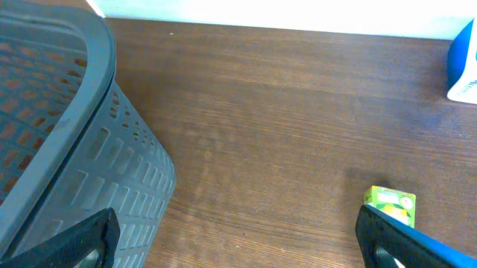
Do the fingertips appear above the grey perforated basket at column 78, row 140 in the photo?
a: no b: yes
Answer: a
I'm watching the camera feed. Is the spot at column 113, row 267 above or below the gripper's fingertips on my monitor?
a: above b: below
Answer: b
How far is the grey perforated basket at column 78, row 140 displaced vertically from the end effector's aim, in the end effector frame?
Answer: 0.5 cm up
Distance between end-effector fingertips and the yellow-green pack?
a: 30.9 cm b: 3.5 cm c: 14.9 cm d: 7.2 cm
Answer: a
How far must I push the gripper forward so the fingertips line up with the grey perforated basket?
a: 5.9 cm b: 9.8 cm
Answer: a
